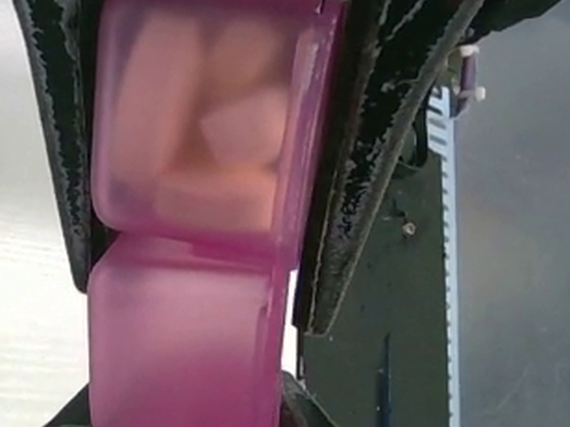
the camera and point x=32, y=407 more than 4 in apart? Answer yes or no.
yes
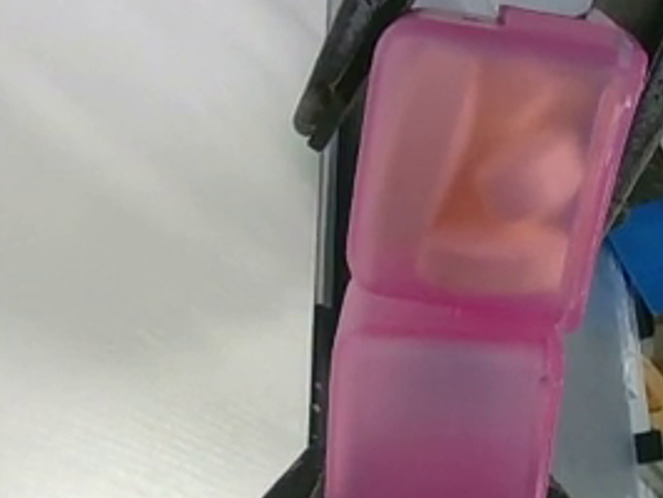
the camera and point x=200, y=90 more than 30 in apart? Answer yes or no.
no
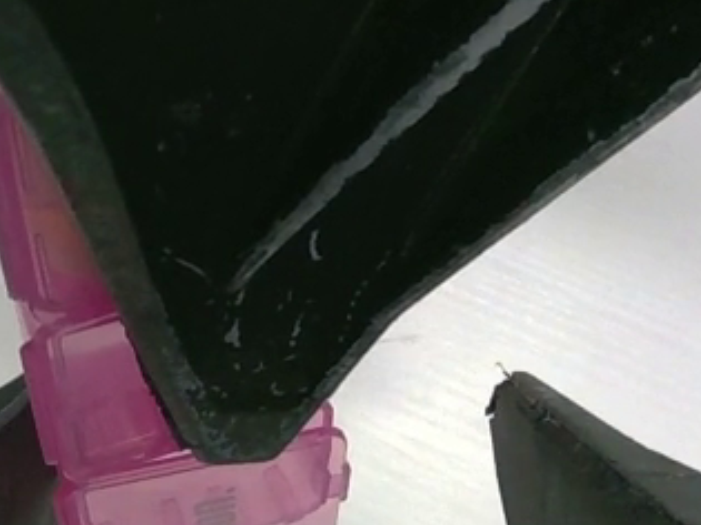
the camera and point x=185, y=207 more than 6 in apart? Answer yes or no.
no
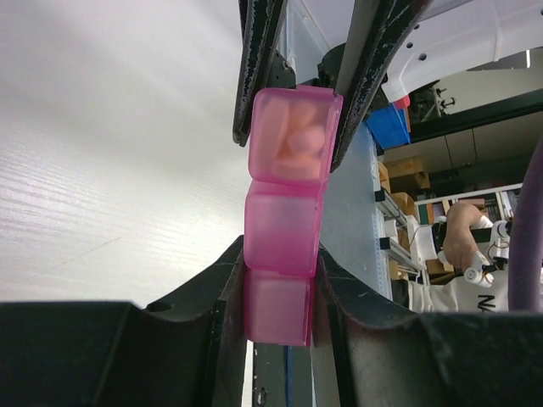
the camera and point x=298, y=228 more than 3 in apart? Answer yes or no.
yes
